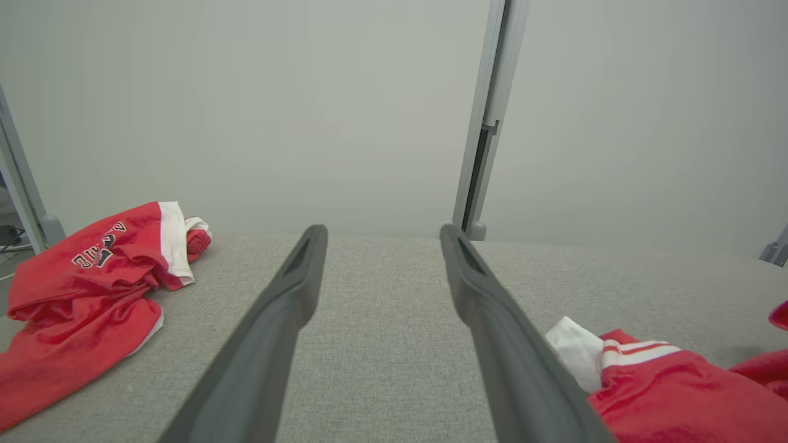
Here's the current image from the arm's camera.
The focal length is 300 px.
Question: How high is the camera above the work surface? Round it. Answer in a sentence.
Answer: It's 20 centimetres up.

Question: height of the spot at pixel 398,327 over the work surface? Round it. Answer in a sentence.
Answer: Its height is 0 centimetres.

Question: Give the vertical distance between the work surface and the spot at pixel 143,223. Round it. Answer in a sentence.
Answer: It's 5 centimetres up.

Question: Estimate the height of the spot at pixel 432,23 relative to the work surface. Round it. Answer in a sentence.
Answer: It's 33 centimetres up.

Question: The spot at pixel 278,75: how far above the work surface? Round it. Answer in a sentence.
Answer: It's 21 centimetres up.

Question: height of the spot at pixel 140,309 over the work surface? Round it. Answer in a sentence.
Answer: Its height is 2 centimetres.

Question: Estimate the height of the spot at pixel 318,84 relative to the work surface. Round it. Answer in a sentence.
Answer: Its height is 20 centimetres.

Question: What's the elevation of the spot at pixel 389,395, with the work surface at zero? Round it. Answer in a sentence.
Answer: Its height is 0 centimetres.

